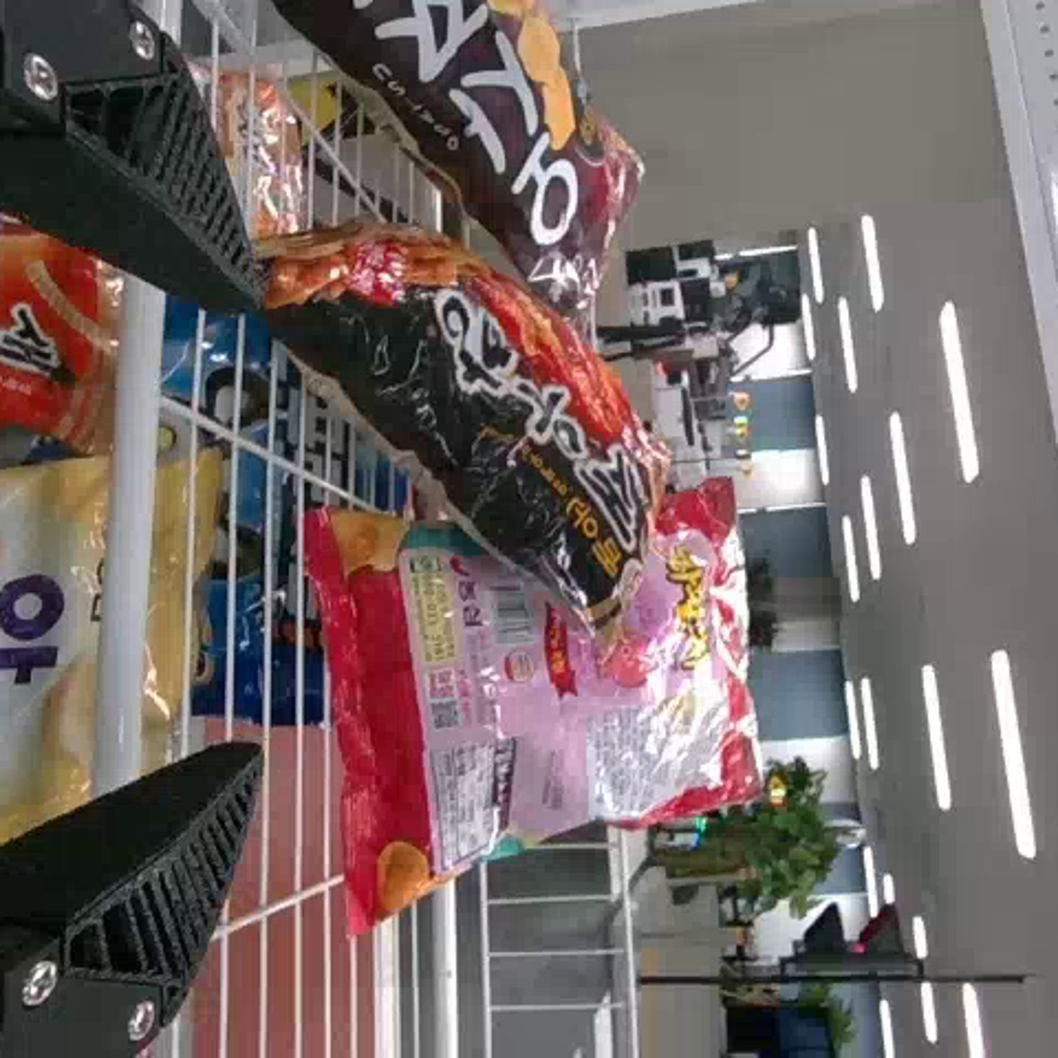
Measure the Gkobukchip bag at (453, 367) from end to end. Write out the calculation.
True span: about 19.0 cm
Edges: (311, 233), (644, 546)
Span in the image = sqrt((644 - 311)^2 + (546 - 233)^2) = 457 px
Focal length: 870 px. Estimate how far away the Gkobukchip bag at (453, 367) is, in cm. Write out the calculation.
Distance from the camera = focal length * true span / span in the image = 870 * 19.0 / 457 = 36.2 cm
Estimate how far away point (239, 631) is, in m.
0.42
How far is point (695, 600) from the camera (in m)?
0.44
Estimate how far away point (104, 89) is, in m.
0.12
